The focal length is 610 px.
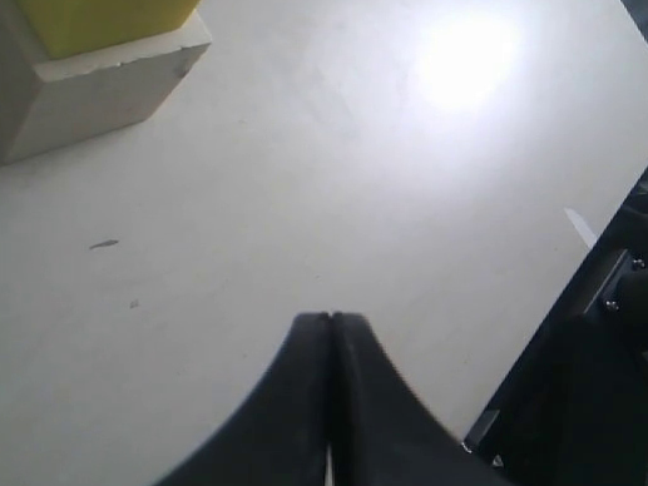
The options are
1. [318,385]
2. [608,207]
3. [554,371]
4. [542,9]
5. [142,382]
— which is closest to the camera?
[318,385]

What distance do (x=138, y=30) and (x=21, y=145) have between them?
3.10 inches

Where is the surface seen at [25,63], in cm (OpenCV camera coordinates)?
(-11.0, -6.6, 22.5)

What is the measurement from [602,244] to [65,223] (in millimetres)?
467

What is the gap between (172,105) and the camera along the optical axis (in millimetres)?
347

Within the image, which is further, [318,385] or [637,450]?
[637,450]

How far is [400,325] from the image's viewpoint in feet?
1.31

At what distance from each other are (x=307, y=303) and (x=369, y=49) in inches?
8.43

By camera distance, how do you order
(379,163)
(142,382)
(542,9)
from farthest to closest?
(542,9) → (379,163) → (142,382)

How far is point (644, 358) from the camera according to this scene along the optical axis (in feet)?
1.62

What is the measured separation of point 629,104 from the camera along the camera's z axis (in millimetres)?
700

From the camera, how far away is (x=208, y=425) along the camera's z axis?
0.31 m

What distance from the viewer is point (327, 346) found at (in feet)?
0.34

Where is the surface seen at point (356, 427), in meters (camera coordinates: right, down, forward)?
(0.004, 0.023, 0.080)

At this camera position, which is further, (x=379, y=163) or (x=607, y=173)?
(x=607, y=173)

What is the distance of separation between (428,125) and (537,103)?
6.58 inches

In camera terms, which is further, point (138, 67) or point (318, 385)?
point (138, 67)

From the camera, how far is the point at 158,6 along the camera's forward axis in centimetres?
23.2

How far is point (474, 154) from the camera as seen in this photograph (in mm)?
501

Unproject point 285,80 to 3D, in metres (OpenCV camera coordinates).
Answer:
(-0.026, -0.108, 0.403)

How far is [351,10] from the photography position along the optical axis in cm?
46.5

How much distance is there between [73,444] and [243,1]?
282 millimetres

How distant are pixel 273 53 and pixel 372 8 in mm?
122
